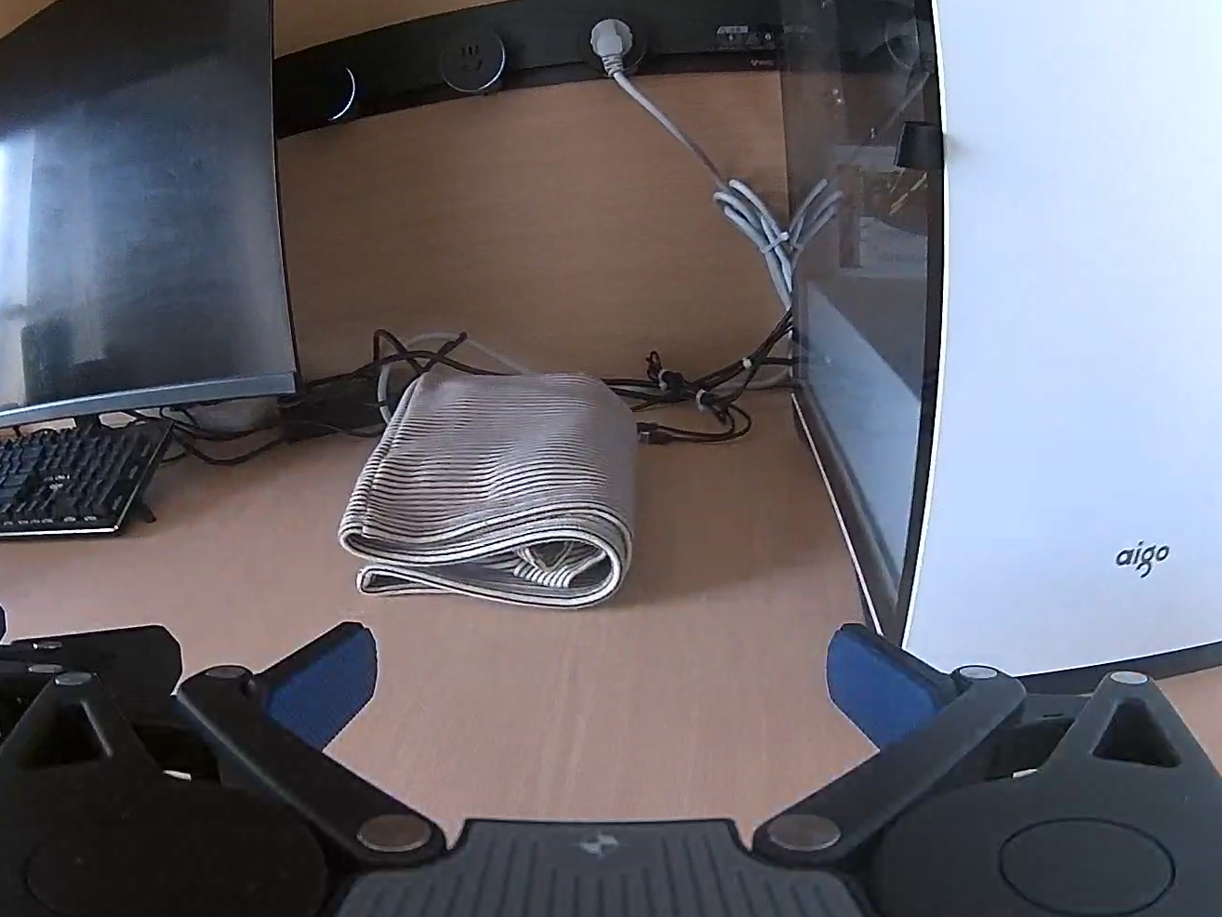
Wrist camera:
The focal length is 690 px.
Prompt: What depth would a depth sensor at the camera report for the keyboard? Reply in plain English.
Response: Approximately 19.3 inches.

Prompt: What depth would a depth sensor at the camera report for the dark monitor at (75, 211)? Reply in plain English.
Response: Approximately 17.4 inches.

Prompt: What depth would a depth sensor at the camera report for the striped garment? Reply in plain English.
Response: Approximately 14.7 inches.

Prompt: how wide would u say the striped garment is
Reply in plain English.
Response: That'd be about 6.1 inches.

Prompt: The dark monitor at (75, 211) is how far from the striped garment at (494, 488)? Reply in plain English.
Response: Somewhere around 18.5 inches.

